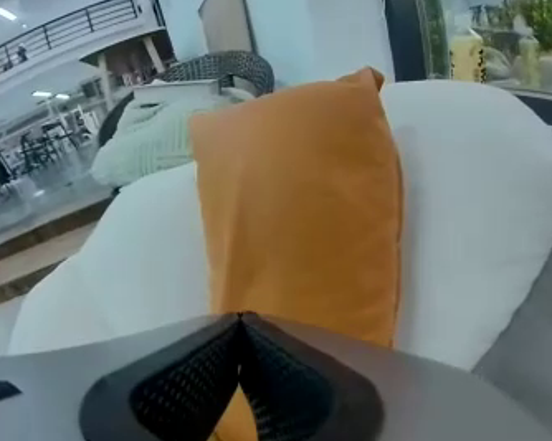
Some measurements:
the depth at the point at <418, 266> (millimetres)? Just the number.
209
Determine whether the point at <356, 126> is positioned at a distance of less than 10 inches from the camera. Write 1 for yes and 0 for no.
1
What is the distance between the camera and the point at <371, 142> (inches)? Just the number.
6.1
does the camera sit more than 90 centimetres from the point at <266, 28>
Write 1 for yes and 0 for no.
0
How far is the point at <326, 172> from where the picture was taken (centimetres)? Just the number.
15.2
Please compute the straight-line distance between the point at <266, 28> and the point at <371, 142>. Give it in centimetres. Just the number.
69.2
